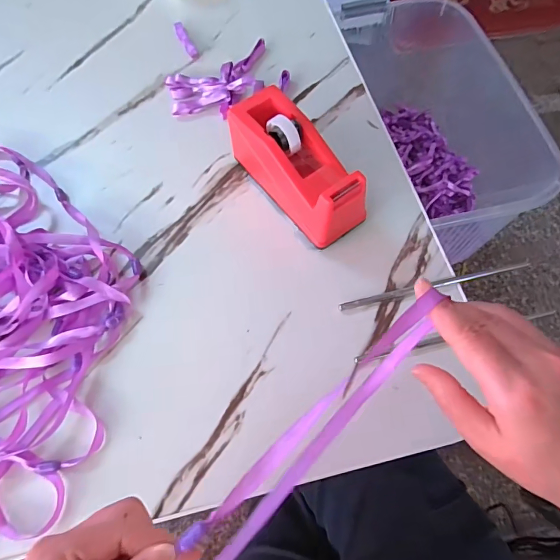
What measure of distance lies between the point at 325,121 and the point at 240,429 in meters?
0.347

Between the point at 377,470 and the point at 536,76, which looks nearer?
the point at 377,470

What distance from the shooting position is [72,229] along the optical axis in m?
0.427

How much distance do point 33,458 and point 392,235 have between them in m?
0.365

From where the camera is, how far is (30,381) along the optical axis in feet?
1.082

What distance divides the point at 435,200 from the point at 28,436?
71.5 cm

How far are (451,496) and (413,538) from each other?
52 millimetres

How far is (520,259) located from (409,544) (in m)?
1.073

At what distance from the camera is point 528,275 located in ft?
3.878

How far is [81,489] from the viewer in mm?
305

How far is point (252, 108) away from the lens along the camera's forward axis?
376mm

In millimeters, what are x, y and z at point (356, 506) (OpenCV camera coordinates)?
(75, 222, 390)

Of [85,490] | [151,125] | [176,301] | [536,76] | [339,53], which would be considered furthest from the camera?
[536,76]

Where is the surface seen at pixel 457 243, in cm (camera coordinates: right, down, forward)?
(33.3, -6.9, 74.5)

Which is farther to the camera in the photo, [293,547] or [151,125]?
[151,125]

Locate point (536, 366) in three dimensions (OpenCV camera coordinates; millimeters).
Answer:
(134, 45, 207)

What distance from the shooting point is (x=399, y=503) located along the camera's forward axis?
1.250 ft

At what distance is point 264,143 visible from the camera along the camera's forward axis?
1.190 feet

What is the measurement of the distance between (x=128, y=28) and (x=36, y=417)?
1.621 feet

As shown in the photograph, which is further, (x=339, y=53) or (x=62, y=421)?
(x=339, y=53)

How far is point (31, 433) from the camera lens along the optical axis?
319 mm

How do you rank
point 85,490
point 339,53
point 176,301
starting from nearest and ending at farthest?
1. point 85,490
2. point 176,301
3. point 339,53

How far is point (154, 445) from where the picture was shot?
1.039ft
